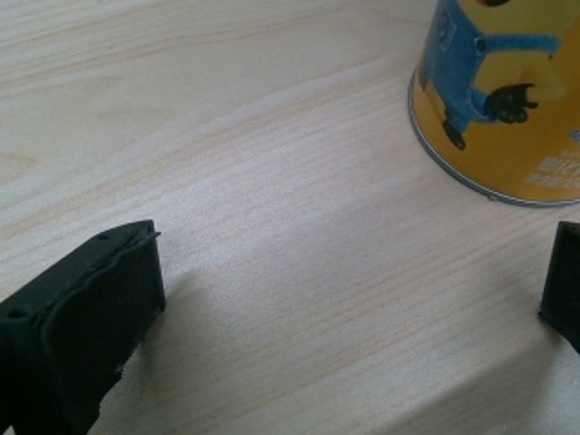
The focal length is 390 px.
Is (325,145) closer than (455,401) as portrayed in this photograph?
No

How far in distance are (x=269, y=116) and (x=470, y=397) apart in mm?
99

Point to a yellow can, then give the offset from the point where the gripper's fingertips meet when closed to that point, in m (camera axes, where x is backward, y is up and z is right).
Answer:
(553, 93), offset (0.033, 0.033, 0.037)

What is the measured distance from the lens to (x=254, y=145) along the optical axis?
12.5 cm

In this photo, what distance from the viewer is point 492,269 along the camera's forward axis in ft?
0.338

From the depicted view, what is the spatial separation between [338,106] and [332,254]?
0.053m

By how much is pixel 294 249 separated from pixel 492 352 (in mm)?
57

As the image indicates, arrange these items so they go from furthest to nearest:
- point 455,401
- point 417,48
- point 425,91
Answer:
point 417,48
point 425,91
point 455,401

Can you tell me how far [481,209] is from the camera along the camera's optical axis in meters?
0.111

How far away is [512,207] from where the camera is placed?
11.1 cm

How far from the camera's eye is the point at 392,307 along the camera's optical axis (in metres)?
0.101

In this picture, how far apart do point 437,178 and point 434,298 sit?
3.7 centimetres

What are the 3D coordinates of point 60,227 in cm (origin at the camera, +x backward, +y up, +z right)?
(-11.7, -0.3, -6.6)

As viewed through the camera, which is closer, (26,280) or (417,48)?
(26,280)

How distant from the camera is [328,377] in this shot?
9.4 cm

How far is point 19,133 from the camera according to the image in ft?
0.436

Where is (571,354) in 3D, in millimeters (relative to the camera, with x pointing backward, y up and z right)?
(-92, -34, 70)

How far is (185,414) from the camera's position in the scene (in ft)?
0.305
